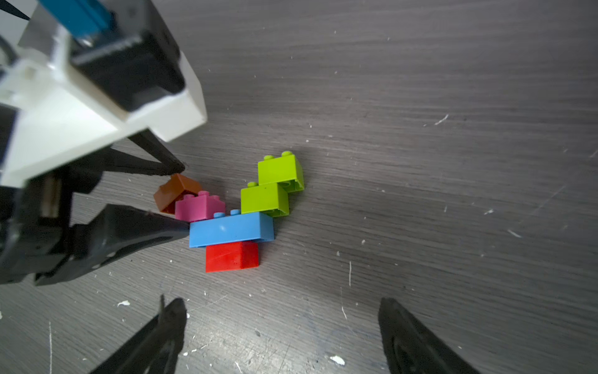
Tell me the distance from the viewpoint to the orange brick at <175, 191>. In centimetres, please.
Roughly 18.6 centimetres.
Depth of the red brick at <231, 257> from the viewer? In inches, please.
Roughly 6.4 inches.
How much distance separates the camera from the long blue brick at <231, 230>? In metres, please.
Roughly 0.163 metres.
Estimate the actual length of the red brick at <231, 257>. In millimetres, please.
Roughly 42 millimetres.
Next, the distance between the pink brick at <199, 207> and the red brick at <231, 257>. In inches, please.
Roughly 2.0 inches.
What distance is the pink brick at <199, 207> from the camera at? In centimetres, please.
Roughly 17.8 centimetres.
